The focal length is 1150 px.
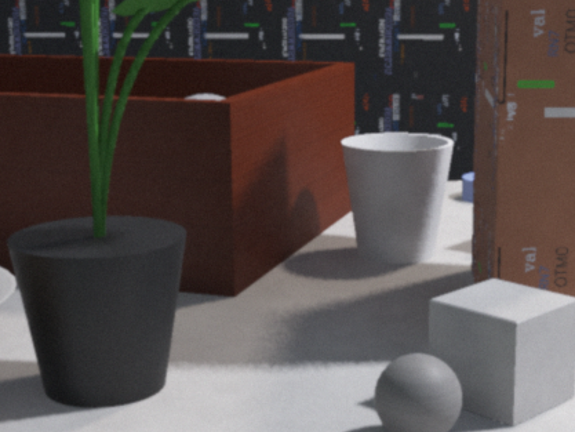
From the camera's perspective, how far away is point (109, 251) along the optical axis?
0.52 metres

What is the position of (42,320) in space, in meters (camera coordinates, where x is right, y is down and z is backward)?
(-0.113, 0.048, -0.529)

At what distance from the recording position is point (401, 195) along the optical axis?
0.76m

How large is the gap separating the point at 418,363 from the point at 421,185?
0.29 metres

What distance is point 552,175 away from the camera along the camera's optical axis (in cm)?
57.9

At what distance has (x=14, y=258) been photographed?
1.738 ft

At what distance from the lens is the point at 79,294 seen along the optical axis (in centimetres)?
51.5

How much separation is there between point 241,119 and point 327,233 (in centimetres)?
18.8

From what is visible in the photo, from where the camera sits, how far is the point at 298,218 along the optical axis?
31.97 inches

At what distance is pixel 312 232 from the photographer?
844 millimetres

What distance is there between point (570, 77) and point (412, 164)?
19.8 centimetres

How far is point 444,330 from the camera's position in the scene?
52.8 cm

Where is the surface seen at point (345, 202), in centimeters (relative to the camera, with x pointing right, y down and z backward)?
(4.6, -1.1, -91.9)

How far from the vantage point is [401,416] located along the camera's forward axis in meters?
0.48

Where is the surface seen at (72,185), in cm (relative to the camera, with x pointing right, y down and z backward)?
(-13.6, -1.9, -72.9)
